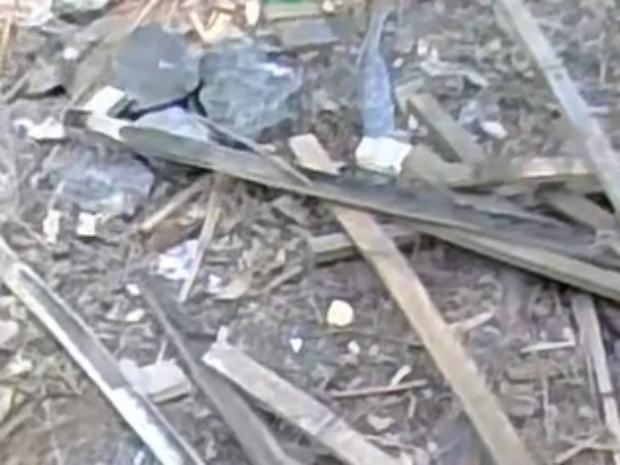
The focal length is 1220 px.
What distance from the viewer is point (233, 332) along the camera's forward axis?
2.626ft

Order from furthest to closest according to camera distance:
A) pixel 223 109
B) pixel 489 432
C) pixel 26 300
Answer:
pixel 223 109, pixel 26 300, pixel 489 432

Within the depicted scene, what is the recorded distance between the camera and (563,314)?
0.817 metres

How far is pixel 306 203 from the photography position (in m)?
0.881

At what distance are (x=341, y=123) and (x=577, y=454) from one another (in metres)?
0.333

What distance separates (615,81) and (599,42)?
0.142 feet

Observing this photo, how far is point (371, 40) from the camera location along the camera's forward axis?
100.9 centimetres

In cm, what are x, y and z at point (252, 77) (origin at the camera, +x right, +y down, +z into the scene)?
(-4.3, -11.4, 91.3)

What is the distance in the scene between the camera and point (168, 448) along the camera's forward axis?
28.25 inches

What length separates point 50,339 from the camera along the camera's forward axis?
0.763 metres

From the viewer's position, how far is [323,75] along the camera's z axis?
98.2cm

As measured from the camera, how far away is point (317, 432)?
0.720 m

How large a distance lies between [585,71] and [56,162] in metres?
0.424

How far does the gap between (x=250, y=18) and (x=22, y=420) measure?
40.9cm

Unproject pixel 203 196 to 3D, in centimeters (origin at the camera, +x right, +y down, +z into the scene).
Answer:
(-7.7, -2.6, 87.2)

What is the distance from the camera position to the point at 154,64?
36.20 inches

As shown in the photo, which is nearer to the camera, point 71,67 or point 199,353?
point 199,353

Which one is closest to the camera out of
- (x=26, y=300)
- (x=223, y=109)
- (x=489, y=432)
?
(x=489, y=432)

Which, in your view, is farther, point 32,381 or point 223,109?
point 223,109

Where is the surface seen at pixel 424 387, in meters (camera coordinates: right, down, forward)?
(0.071, 0.098, 0.769)

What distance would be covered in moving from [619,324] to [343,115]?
10.77 inches

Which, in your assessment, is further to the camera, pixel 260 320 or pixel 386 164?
pixel 386 164

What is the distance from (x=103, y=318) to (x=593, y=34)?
0.478 metres
